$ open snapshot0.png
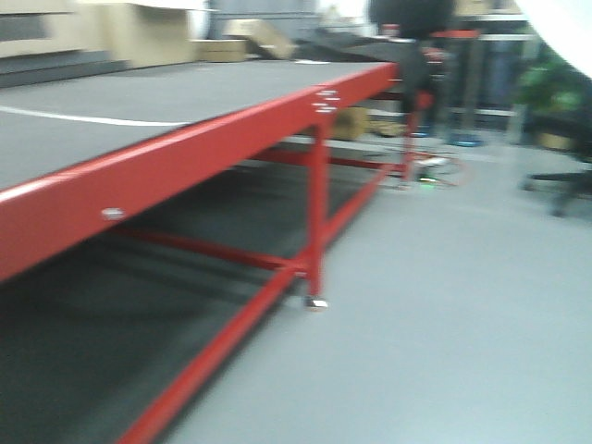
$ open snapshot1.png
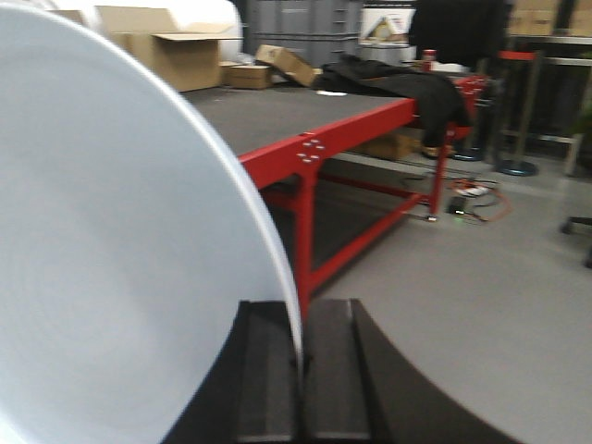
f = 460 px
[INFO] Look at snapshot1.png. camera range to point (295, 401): 8 centimetres.
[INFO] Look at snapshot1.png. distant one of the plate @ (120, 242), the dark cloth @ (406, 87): The dark cloth.
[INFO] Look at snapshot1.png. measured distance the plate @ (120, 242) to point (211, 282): 4 centimetres.
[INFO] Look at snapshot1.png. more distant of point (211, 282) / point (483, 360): Point (483, 360).
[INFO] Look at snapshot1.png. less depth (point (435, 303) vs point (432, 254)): Point (435, 303).
